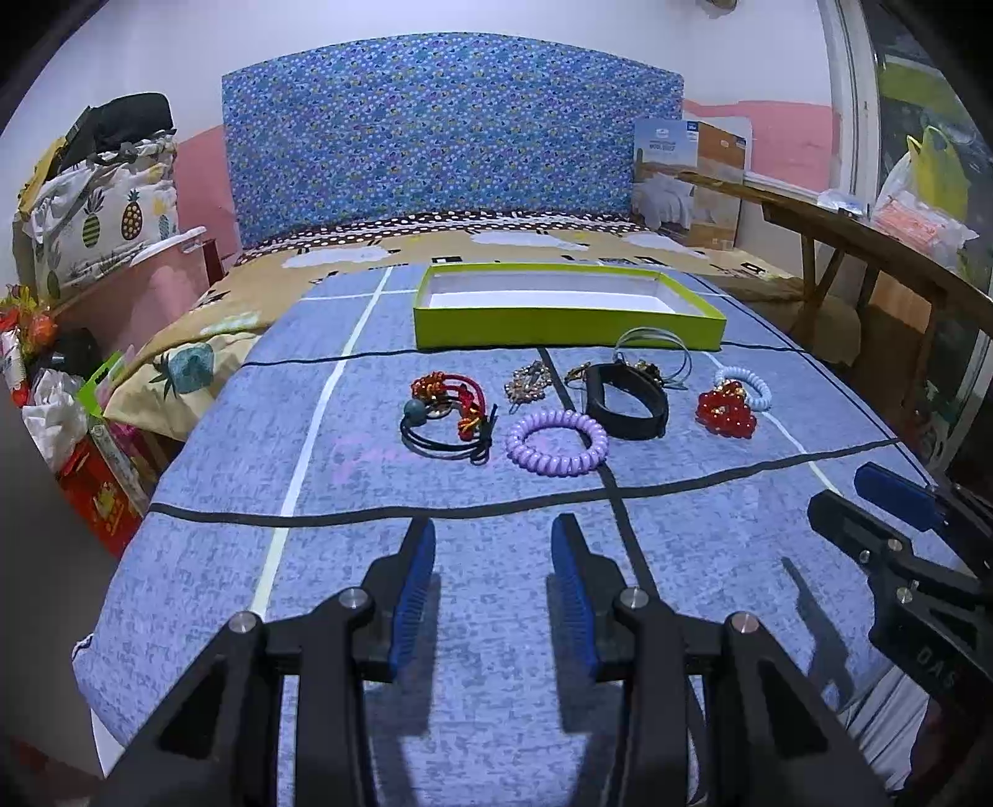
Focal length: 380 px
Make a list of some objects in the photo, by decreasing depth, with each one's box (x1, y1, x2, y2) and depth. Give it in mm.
cardboard box: [632, 119, 746, 250]; 1107 mm
green shallow box: [413, 263, 726, 350]; 378 mm
black wristband: [585, 362, 669, 440]; 248 mm
light blue coil hair tie: [714, 367, 772, 412]; 231 mm
red bead bracelet: [696, 381, 757, 438]; 212 mm
black cord bracelet: [400, 396, 497, 465]; 199 mm
purple coil hair tie: [505, 410, 608, 477]; 185 mm

